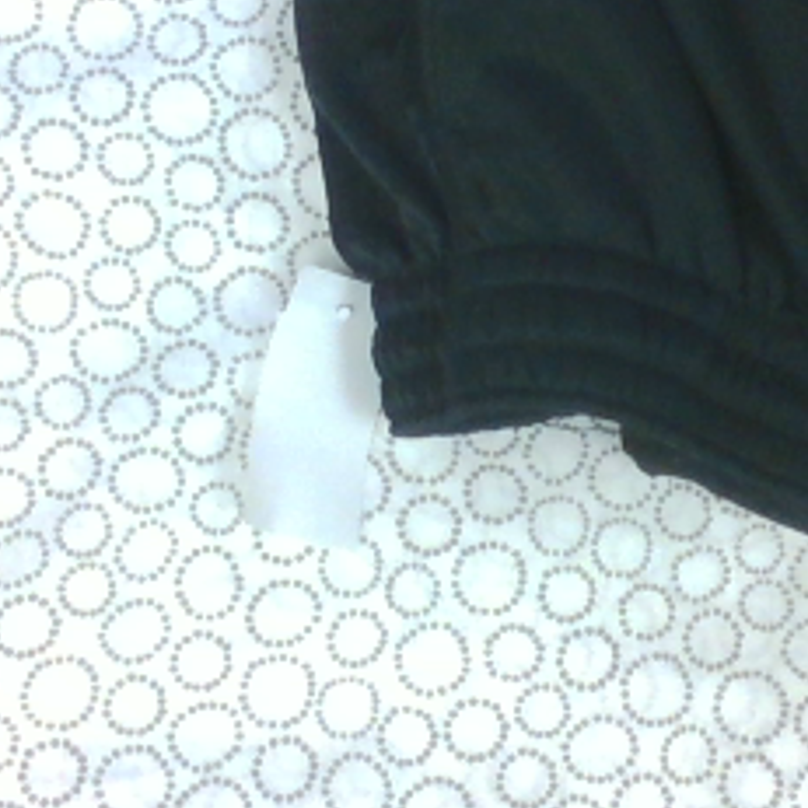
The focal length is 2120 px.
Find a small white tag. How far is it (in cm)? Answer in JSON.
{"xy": [320, 400], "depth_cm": 48.3}
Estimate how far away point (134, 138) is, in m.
0.488
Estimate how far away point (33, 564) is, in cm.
48.4
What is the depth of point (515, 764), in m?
0.486
